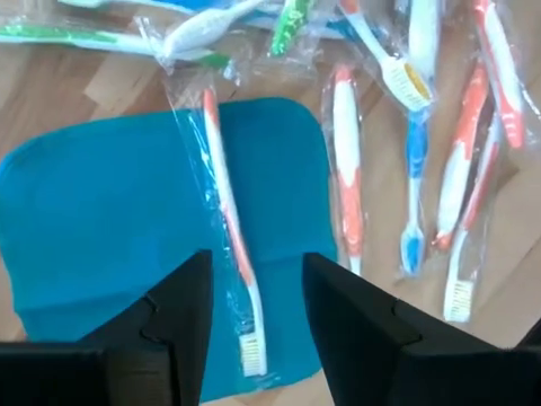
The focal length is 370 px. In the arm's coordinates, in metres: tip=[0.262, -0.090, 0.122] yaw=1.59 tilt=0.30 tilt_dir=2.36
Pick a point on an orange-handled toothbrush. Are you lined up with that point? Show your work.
Orange-handled toothbrush: at (232, 224)
Where the gripper would land: (198, 211)
Gap right in the picture ≈ 0.019 m
Gap up in the picture ≈ -0.007 m
Picture right, in the arm's axes = (cos(yaw), sin(yaw)) = (cos(1.59), sin(1.59)) = (-0.019, 1.000)
Picture up, in the arm's axes = (-sin(yaw), cos(yaw)) = (-1.000, -0.019)
Move = gap right · picture right + gap up · picture up = 0.019 · (-0.019, 1.000) + (-0.007) · (-1.000, -0.019) = (0.007, 0.019) m
New position = tip + move = (0.262, -0.090) + (0.007, 0.019) = (0.269, -0.071) m
Length of the move = √(0.007² + 0.019²) = 0.02025 m
Lined up (within 0.02 m)? 0.02025 ≥ 0.02, so no
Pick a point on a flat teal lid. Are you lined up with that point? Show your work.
Flat teal lid: at (103, 214)
Where the gripper would land: (198, 211)
Gap right in the picture ≈ -0.055 m
Gap up in the picture ≈ 0.000 m
Picture right, in the arm's axes = (cos(yaw), sin(yaw)) = (cos(1.59), sin(1.59)) = (-0.019, 1.000)
Picture up, in the arm's axes = (-sin(yaw), cos(yaw)) = (-1.000, -0.019)
Move = gap right · picture right + gap up · picture up = -0.055 · (-0.019, 1.000) + 0.000 · (-1.000, -0.019) = (0.001, -0.055) m
New position = tip + move = (0.262, -0.090) + (0.001, -0.055) = (0.263, -0.145) m
Length of the move = √(0.001² + (-0.055)²) = 0.055 m
Lined up (within 0.02 m)? 0.055 ≥ 0.02, so no
